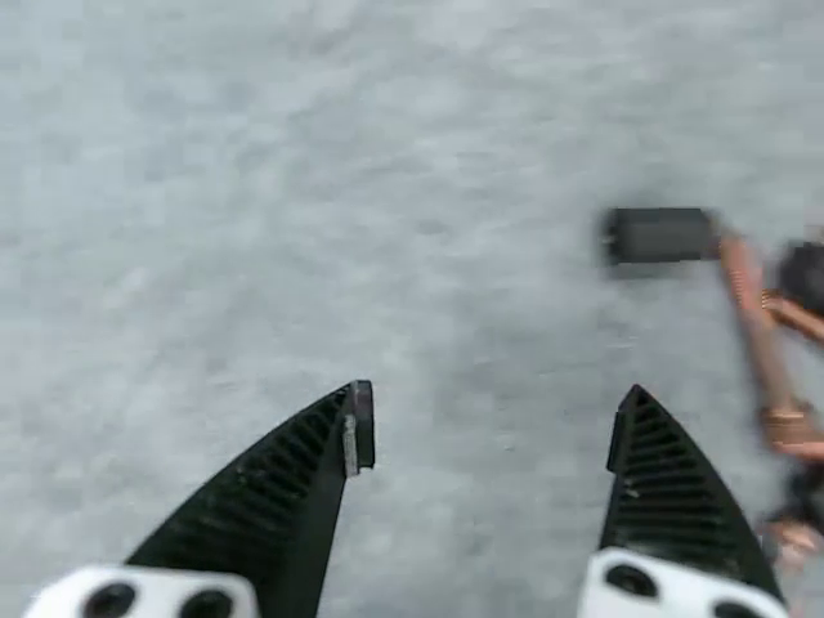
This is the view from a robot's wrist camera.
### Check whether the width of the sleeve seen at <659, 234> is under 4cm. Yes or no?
yes

